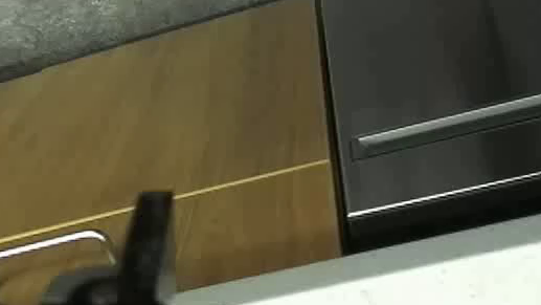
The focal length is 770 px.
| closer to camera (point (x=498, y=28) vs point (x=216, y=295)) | point (x=216, y=295) |
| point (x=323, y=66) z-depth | 87 cm |
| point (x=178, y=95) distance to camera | 93 cm |
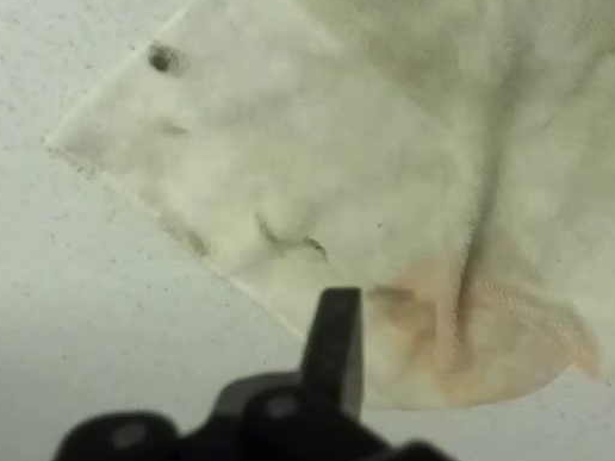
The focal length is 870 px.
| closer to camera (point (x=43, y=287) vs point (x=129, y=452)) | point (x=129, y=452) |
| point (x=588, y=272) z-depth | 42 cm |
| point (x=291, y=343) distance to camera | 51 cm |
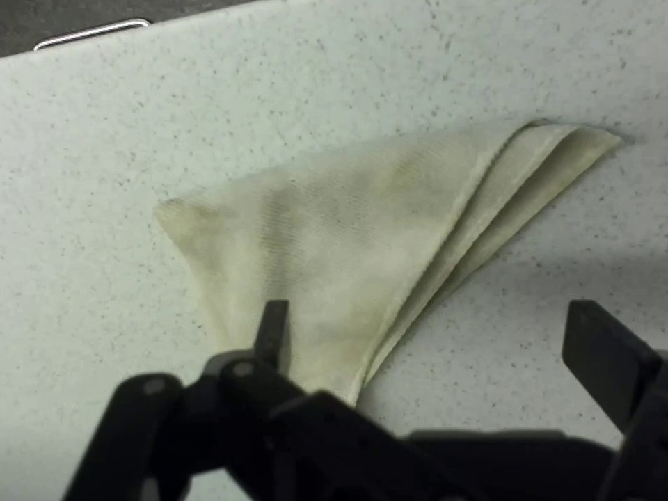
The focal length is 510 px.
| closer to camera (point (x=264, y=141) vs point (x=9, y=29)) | point (x=264, y=141) |
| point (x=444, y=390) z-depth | 28 cm |
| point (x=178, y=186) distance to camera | 27 cm |
